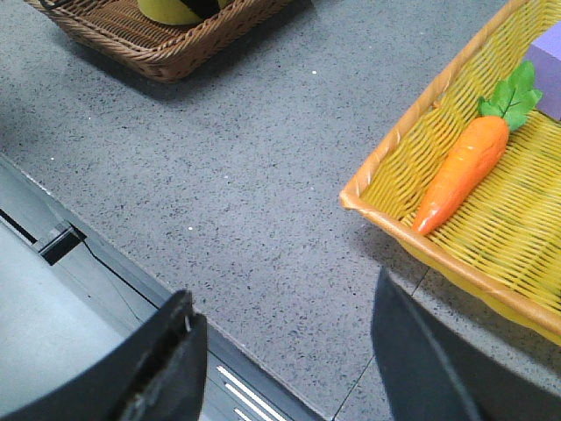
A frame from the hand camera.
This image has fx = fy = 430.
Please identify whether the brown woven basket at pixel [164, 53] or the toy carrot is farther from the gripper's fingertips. brown woven basket
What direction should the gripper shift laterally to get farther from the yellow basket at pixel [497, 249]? left
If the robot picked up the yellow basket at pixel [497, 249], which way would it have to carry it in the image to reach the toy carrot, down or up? up
